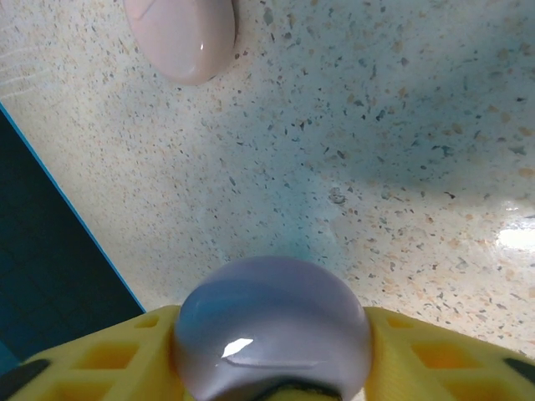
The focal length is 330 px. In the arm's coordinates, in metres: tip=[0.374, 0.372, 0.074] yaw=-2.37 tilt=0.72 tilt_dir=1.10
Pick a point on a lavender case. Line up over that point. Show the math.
Lavender case: pixel (272, 322)
Spot straight below the gripper: (370, 217)
Error right in the image ≈ 0.008 m, ignoring height (the point only appears left of the landing spot because of the viewpoint)
Error up in the image ≈ 0.023 m, ignoring height (the point only appears below the landing spot because of the viewpoint)
Image right, in the arm's axes = (cos(yaw), sin(yaw)) = (cos(-2.37), sin(-2.37)) = (-0.717, -0.697)
Image up, in the arm's axes = (-sin(yaw), cos(yaw)) = (0.697, -0.717)
Move = error right · image right + error up · image up = 0.008 · (-0.717, -0.697) + 0.023 · (0.697, -0.717) = (0.010, -0.022) m
Target = tip + move = (0.374, 0.372) + (0.010, -0.022) = (0.384, 0.350) m
Length of the move = √(0.010² + (-0.022)²) = 0.024 m
Lined up already (within 0.02 m)? 0.024 ≥ 0.02, so no
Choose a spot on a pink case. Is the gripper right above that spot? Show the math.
Pink case: pixel (180, 33)
Spot straight below the gripper: (370, 217)
Error right in the image ≈ -0.074 m
Error up in the image ≈ 0.061 m
Image right, in the arm's axes = (cos(yaw), sin(yaw)) = (cos(-2.37), sin(-2.37)) = (-0.717, -0.697)
Image up, in the arm's axes = (-sin(yaw), cos(yaw)) = (0.697, -0.717)
Move = error right · image right + error up · image up = -0.074 · (-0.717, -0.697) + 0.061 · (0.697, -0.717) = (0.096, 0.008) m
Target = tip + move = (0.374, 0.372) + (0.096, 0.008) = (0.470, 0.380) m
Length of the move = √(0.096² + 0.008²) = 0.096 m
Lined up (within 0.02 m)? 0.096 ≥ 0.02, so no
